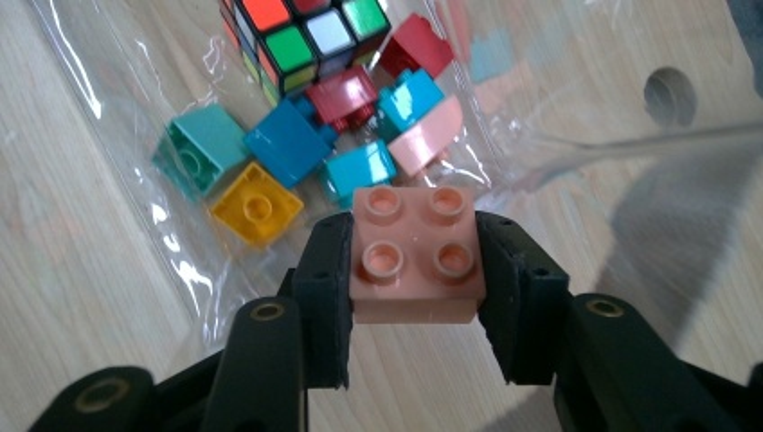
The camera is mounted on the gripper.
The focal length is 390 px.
> Give me the depth of the teal brick located at (198, 143). A rough figure will do.
173 millimeters.
> Please determine how far apart the yellow brick located at (256, 209) and the pink four-stud brick located at (414, 258) are. A rough figure will do.
119 millimeters.
> In this image, is the pale pink curved brick located at (425, 137) narrower than 7.5 millimeters? Write 1 for yes and 0 for no.
0
> From the camera's point of view, is the pink four-stud brick located at (414, 258) or the red brick located at (344, 96) farther away?
The red brick.
